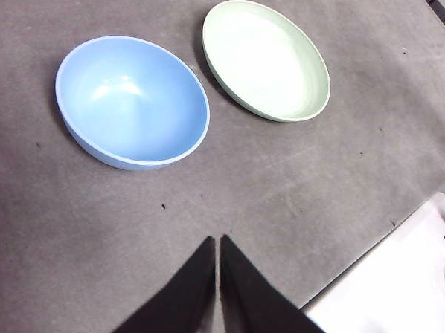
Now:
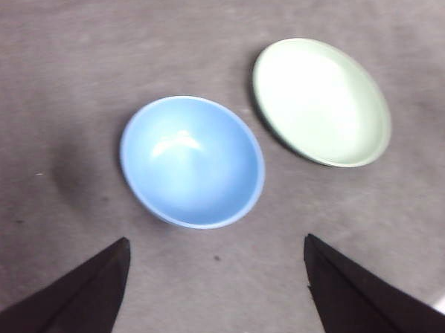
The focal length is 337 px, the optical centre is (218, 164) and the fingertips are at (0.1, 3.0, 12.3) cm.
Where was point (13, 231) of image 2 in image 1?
out of view
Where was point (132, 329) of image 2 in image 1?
[71, 276]
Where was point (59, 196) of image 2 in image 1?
out of view
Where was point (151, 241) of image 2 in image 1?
[91, 189]
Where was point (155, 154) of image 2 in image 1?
[95, 97]
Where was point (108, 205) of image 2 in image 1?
[42, 151]
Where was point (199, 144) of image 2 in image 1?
[143, 91]
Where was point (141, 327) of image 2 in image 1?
[80, 273]
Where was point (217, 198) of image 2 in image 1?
[163, 143]
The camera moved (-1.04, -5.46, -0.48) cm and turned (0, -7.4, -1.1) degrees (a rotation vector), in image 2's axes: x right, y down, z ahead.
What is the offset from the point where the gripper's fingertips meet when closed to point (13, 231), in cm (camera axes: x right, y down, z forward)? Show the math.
Same point in image 1: out of view, so can't triangulate
Depth ≈ 29.3 cm
Right of the camera ≈ -17.6 cm
Down from the camera ≈ 5.8 cm
From the fingertips = (right, down, depth) - fingertips = (-17.6, 5.8, 29.3) - (0.1, 3.0, 12.3) = (-17.7, 2.8, 17.0) cm
Between the fingers? no
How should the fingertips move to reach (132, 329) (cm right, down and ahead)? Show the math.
Same point in image 1: (71, 276)
Lens distortion: small
With the camera's turn undone = (71, 276) rotated by (0, 7.4, 1.1) degrees = (118, 269)
Shift in y = 269 - 329 = -60 px
Pixels from centre = 269 - 164 = 105 px
Depth = (focal length · move down - pixels from centre · move ahead) / shift = (337 · (-5.46) - 105 · (-0.48)) / (-60) = (-1840.02 - (-50.4)) / (-60) = -1789.62 / (-60) = 29.8 cm
Right of the camera = (x - centre x) · depth / focal length = (132 - 218) · 29.8 / 337 = -7.6 cm
Down from the camera = (y - centre y) · depth / focal length = (329 - 164) · 29.8 / 337 = 14.6 cm
From the fingertips = (right, down, depth) - fingertips = (-7.6, 14.6, 29.8) - (0.1, 3.0, 12.3) = (-7.7, 11.6, 17.5) cm
Between the fingers? no
